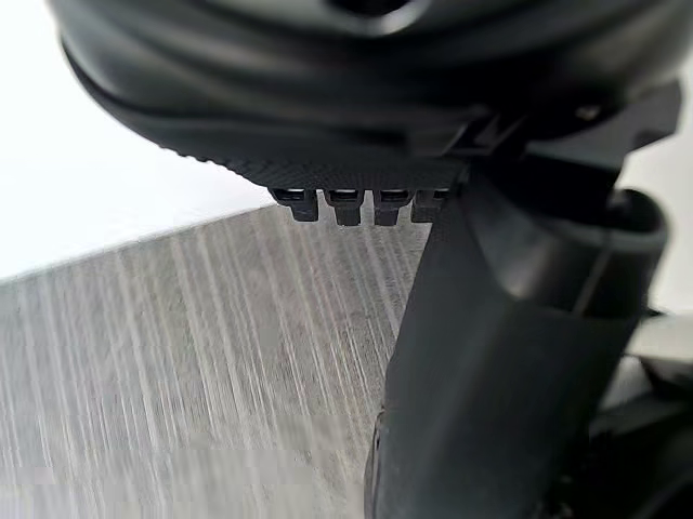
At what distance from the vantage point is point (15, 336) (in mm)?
599

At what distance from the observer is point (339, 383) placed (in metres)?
0.596

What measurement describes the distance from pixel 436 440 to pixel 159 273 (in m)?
0.696

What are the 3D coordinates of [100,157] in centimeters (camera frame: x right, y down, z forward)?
(-32.3, -14.8, 39.6)

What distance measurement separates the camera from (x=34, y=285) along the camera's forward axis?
2.029 ft

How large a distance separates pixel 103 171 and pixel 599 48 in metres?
0.545

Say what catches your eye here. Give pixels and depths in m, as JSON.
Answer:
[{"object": "striped floor", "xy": [185, 358], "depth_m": 0.602}]

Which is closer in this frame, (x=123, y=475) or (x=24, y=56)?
(x=24, y=56)

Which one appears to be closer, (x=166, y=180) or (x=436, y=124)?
(x=436, y=124)

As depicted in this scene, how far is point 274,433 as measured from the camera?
0.586m

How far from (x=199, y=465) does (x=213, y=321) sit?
25.4cm

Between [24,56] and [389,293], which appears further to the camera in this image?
[389,293]

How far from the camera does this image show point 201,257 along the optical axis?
629 millimetres

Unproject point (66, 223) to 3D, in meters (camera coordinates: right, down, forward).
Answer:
(-0.477, -0.087, 0.517)

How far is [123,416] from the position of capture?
22.95 inches

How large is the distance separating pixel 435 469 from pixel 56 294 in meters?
0.817

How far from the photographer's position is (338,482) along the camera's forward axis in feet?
1.885

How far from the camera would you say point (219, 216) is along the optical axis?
25.21 inches
